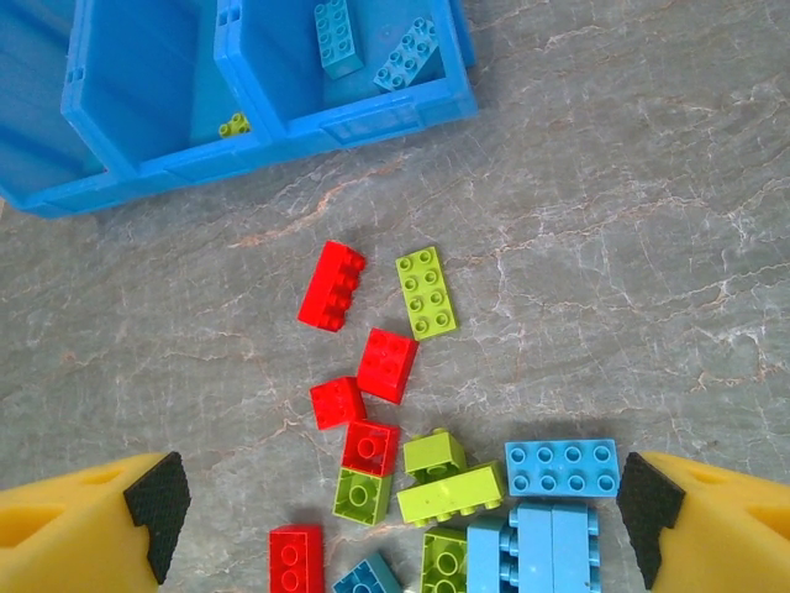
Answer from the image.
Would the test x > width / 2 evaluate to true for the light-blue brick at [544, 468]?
yes
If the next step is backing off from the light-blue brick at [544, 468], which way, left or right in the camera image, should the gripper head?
left
